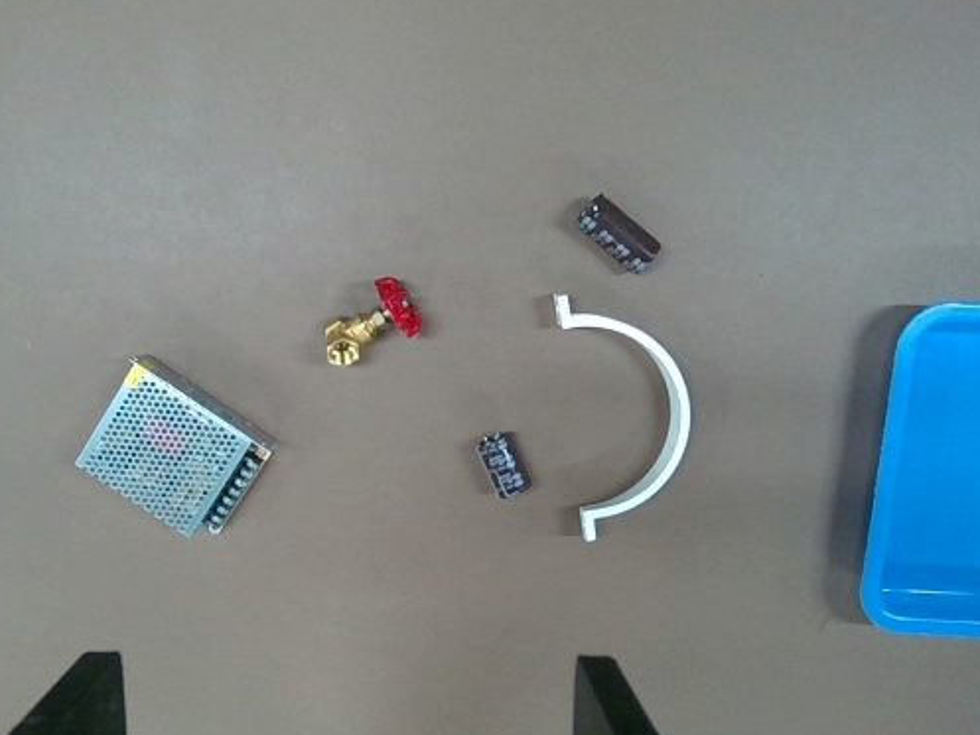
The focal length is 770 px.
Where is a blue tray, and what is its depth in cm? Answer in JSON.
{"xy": [945, 533], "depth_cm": 62.0}
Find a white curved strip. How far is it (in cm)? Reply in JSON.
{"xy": [663, 467], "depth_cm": 60.3}
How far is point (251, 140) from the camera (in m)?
0.59
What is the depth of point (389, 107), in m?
0.58
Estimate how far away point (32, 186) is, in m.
0.60
